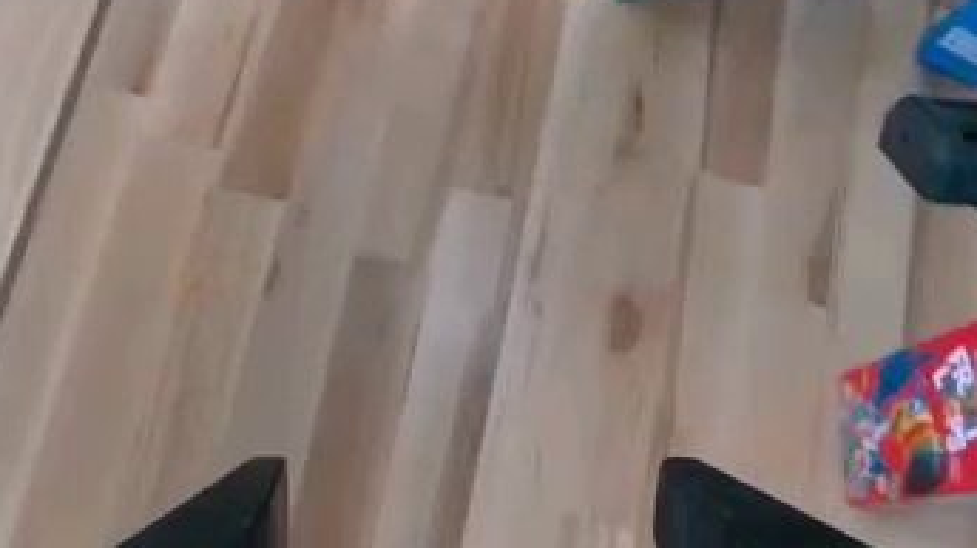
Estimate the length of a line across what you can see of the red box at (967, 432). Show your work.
Actual size ≈ 7.2 cm
Endpoints: (962, 328), (971, 493)
Size in pixels = √((971 − 962)² + (493 − 328)²) = 165 px
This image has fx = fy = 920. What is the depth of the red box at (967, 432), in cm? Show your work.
Depth = focal length × actual size ÷ size in pixels = 920 × 7.2 ÷ 165 = 40.1 cm
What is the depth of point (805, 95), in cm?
54.9
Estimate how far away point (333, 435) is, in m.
0.48
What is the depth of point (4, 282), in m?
0.34
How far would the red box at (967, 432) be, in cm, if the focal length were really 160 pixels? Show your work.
Depth = focal length × actual size ÷ size in pixels = 160 × 7.2 ÷ 165 = 7.0 cm
